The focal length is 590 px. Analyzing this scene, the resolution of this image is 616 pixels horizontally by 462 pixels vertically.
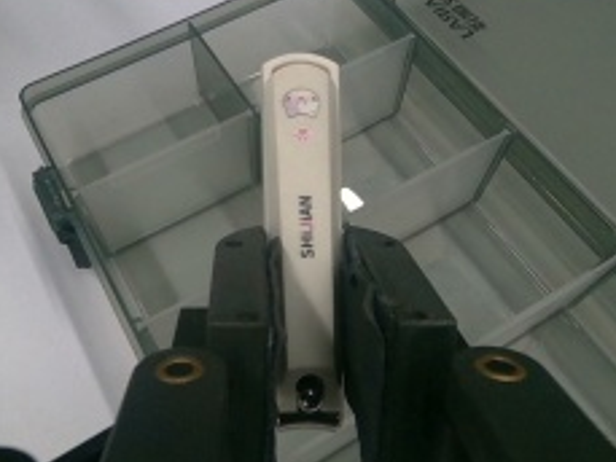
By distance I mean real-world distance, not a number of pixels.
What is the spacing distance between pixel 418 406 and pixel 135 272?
0.145 metres

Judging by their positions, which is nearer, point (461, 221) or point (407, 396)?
point (407, 396)

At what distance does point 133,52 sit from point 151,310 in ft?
0.294

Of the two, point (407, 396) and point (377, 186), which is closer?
point (407, 396)

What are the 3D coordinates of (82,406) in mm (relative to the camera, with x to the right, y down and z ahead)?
(-72, 56, 179)

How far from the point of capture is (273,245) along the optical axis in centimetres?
9.3

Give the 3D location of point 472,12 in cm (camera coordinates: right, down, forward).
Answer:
(7.1, -9.6, 26.5)

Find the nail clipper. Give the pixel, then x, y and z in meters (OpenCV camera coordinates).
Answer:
[299, 173], at (-0.001, -0.009, 0.092)

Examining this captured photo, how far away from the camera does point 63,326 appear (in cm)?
19.1

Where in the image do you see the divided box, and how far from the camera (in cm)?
[49,119], 19.6 cm

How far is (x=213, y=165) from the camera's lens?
19.5 cm

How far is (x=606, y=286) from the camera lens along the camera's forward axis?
0.173 m

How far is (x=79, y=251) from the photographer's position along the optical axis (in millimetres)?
188

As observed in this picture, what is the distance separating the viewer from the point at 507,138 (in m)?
0.184

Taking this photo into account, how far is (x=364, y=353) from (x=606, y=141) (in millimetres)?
192

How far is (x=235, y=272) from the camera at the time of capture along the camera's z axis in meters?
0.086

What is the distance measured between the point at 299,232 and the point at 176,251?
0.122m

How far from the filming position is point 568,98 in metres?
0.244
